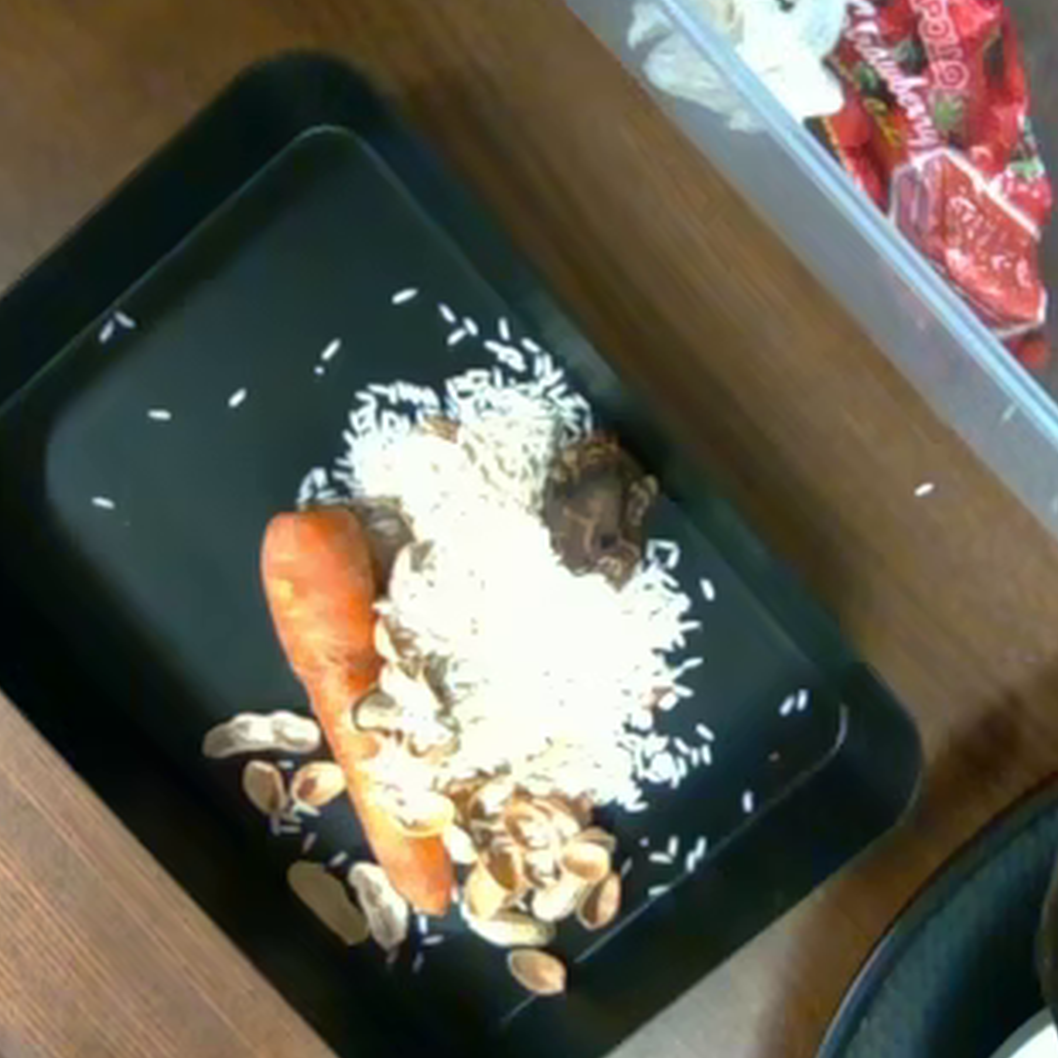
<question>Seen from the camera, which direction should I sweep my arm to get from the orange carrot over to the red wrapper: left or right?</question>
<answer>right</answer>
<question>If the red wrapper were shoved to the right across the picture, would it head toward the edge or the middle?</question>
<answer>the edge</answer>
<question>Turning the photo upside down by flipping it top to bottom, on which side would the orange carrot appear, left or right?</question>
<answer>left</answer>
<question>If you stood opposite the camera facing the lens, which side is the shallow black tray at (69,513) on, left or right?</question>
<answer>right</answer>
